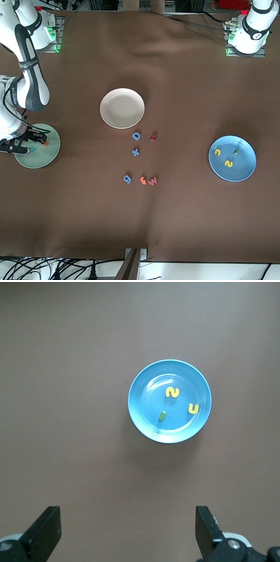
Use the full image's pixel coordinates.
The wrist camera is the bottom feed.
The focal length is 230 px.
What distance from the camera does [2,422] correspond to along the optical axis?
22.58 inches

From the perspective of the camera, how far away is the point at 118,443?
0.576 m

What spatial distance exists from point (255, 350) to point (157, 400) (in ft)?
0.878

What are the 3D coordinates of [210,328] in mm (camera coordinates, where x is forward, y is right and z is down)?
(548, 169, -225)

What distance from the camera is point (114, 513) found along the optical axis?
1.948 ft

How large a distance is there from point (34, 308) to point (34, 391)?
0.196 metres

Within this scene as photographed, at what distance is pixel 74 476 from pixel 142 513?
0.660 ft

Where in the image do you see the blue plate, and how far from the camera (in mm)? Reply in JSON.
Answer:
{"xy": [141, 385], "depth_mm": 547}

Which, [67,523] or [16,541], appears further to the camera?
[67,523]

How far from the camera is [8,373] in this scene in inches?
22.11

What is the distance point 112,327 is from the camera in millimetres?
550

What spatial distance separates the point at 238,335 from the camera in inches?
21.61

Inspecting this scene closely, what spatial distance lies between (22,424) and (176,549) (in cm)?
51.4

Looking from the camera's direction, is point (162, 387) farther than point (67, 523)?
No

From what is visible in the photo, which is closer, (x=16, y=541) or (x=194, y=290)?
(x=16, y=541)

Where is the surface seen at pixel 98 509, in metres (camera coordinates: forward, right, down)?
(0.593, -0.107, 0.227)

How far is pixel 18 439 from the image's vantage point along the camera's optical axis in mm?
577

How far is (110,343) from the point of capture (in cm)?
55.3
